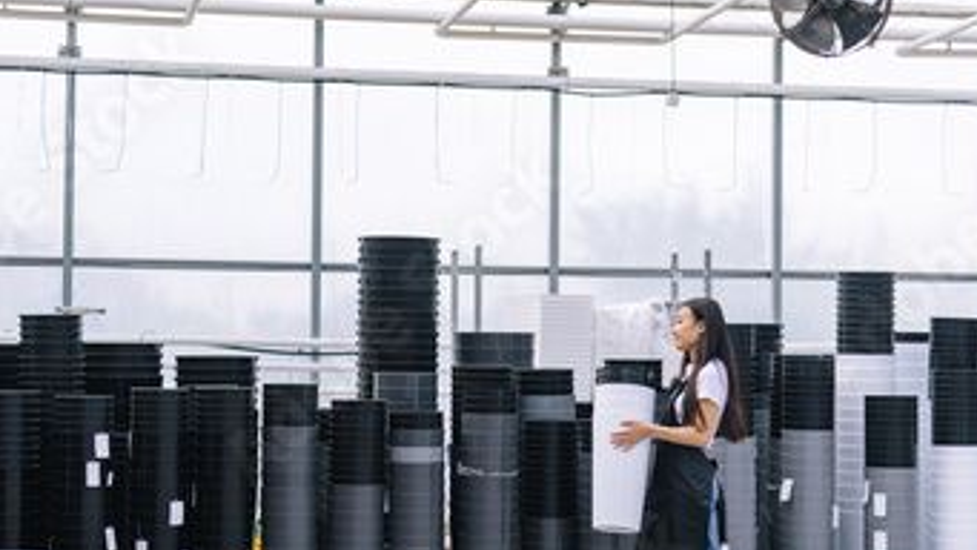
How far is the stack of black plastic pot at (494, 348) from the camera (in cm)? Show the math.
Edges: (454, 349), (534, 350)
True size ≈ 36.0 cm
Size in pixels = √((534 − 454)² + (350 − 349)²) = 80 px
Focal length ≈ 1580 px
Distance = focal length × true size ÷ size in pixels = 1580 × 36.0 ÷ 80 = 711.0 cm
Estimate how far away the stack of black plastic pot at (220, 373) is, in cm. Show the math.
Edges: (175, 370), (256, 371)
True size ≈ 34.5 cm
Size in pixels = √((256 − 175)² + (371 − 370)²) = 81 px
Distance = focal length × true size ÷ size in pixels = 1580 × 34.5 ÷ 81 = 673.0 cm
